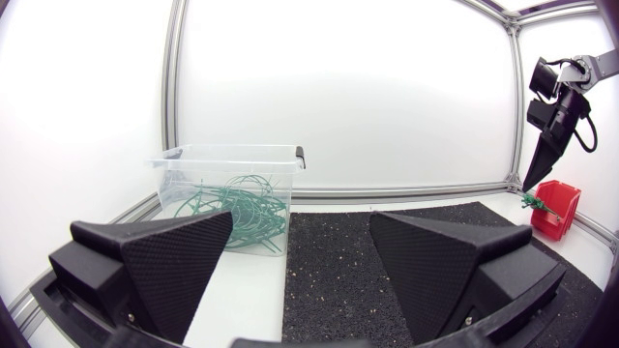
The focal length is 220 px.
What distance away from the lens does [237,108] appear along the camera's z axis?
1.950 feet

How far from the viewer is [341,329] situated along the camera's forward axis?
194mm

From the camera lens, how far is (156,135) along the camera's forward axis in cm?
53.3

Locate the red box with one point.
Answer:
(557, 209)

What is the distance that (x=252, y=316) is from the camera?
220mm

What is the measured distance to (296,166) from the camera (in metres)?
0.312

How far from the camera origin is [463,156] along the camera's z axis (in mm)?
636

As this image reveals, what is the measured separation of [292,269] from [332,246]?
0.324 ft

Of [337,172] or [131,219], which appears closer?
[131,219]

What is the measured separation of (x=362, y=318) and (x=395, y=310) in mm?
46

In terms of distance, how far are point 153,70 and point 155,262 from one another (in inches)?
24.73

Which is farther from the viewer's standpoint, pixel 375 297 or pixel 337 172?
pixel 337 172

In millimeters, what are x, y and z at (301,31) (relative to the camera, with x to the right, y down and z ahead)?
(2, -361, 554)

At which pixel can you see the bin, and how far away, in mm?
(232,188), 322 mm

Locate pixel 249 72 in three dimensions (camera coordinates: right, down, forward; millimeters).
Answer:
(-145, -239, 575)

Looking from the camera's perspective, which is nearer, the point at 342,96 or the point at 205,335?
the point at 205,335

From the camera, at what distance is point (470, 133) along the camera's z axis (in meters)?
0.621

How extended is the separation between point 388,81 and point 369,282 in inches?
21.22

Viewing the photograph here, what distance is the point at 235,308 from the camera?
0.230 m
